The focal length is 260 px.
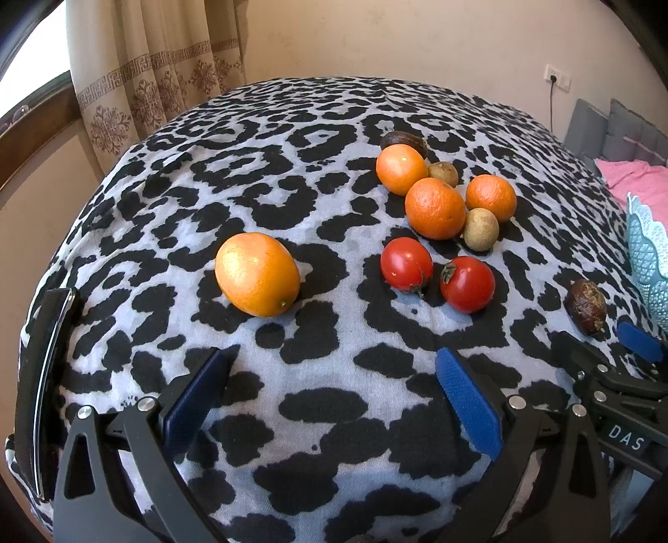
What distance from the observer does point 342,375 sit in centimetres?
10.5

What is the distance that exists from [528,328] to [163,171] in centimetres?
31.4

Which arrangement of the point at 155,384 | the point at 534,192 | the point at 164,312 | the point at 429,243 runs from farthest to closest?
1. the point at 534,192
2. the point at 429,243
3. the point at 164,312
4. the point at 155,384

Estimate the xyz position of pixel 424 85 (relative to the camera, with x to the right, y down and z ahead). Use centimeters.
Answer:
(18.7, -38.2, 38.5)

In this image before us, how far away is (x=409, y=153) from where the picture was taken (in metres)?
0.162

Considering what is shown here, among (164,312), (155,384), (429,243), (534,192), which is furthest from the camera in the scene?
(534,192)

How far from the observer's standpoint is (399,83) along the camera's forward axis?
0.382 m

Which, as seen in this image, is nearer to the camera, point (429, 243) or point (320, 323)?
point (320, 323)

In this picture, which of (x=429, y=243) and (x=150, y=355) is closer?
(x=150, y=355)

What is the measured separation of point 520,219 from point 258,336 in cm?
21.2

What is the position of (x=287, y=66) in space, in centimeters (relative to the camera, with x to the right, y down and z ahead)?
(-20.2, -96.7, 88.3)

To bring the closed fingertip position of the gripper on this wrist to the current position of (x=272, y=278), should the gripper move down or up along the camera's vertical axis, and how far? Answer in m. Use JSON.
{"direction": "up", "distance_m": 0.034}

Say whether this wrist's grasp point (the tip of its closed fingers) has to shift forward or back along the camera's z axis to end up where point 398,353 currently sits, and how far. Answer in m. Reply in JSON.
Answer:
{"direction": "back", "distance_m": 0.019}

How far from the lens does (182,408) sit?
66 millimetres

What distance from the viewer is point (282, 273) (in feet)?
0.371

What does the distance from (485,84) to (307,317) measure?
4.337ft

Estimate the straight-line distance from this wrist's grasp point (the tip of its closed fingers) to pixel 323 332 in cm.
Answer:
1.5

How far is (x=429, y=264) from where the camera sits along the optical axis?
121 mm

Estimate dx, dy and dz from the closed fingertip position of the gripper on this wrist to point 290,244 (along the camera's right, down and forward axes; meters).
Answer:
(-0.024, -0.053, 0.021)

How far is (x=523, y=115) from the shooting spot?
0.364 metres

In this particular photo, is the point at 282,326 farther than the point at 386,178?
No

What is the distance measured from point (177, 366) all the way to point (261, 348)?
0.149 feet

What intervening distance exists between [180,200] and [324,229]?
0.132 m

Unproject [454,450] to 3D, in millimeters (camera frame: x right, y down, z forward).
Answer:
(52, 74, 81)

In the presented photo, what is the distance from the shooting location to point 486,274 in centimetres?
11.2

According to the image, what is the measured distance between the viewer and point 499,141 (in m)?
0.245
